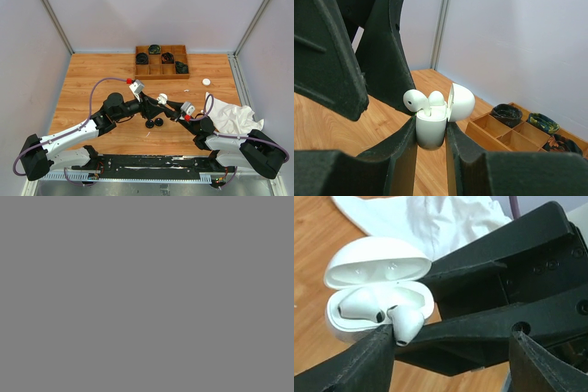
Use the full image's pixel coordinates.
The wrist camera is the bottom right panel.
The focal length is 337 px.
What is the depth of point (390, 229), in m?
0.537
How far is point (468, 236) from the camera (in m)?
0.540
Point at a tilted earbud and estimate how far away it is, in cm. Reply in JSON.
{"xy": [404, 322], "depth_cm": 14.1}
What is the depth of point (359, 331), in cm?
14.2
